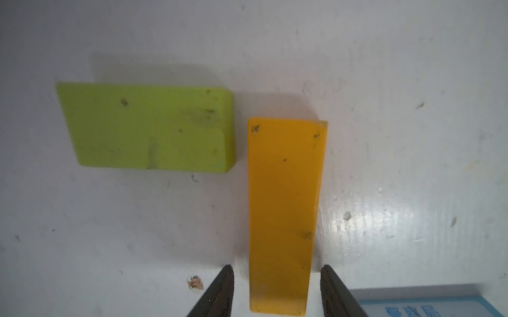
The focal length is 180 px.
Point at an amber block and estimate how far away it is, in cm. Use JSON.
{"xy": [286, 206], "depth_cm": 7.0}
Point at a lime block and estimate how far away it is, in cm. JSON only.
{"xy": [149, 126], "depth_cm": 6.6}
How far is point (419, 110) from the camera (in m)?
0.071
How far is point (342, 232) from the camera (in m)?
0.091
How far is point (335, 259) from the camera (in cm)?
9.6
